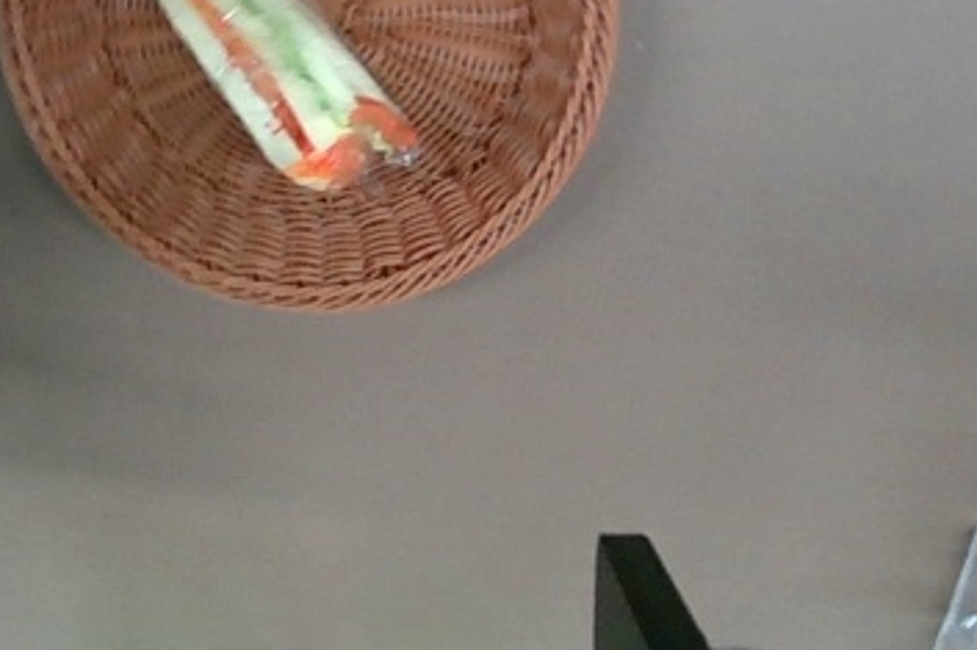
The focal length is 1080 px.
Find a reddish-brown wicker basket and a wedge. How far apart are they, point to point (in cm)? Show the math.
Reddish-brown wicker basket: at (485, 172), depth: about 54.9 cm
Wedge: at (278, 51), depth: about 46.6 cm
Difference across the image: about 10.7 cm
Depth difference = 54.9 - 46.6 = 8.3 cm
Straight-line distance = sqrt(difference across the image^2 + depth difference^2) = sqrt(10.7^2 + 8.3^2) = 13.5 cm
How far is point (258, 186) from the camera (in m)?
0.570
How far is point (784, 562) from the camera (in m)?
0.655
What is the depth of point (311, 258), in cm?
55.8
